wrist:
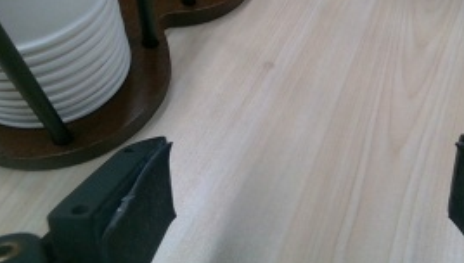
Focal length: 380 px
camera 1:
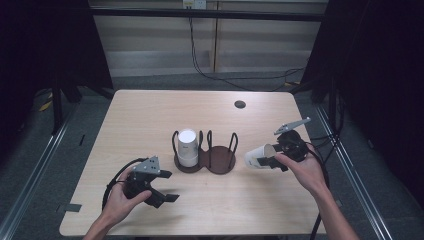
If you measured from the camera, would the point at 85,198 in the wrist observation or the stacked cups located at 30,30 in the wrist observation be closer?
The point at 85,198 in the wrist observation.

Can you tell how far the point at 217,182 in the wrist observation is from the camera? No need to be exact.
0.17 m.

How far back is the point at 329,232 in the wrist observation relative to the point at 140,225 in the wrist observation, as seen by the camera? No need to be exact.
0.08 m.

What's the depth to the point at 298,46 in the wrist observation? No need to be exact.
0.22 m.

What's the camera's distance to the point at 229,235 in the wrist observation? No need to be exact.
0.16 m.

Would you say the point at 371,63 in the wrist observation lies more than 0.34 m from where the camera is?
No.

